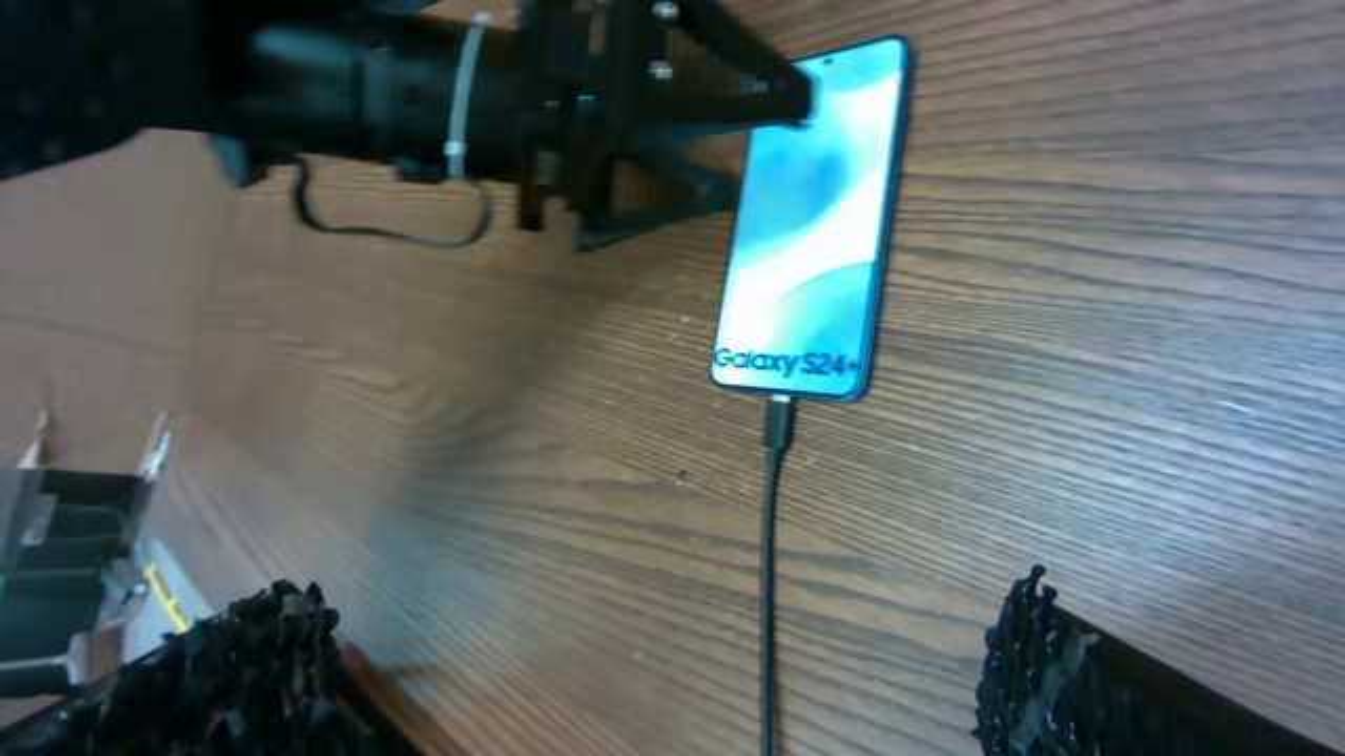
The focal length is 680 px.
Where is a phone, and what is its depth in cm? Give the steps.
Location: (795, 334)
Edges: (787, 393), (834, 52)
Size in pixels = √((834 − 787)² + (393 − 52)²) = 344 px
Actual size ≈ 15.6 cm
Depth = focal length × actual size / size in pixels = 680 × 15.6 / 344 = 30.8 cm
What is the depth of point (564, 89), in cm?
22.2
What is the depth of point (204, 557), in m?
0.675
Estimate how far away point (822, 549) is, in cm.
27.6
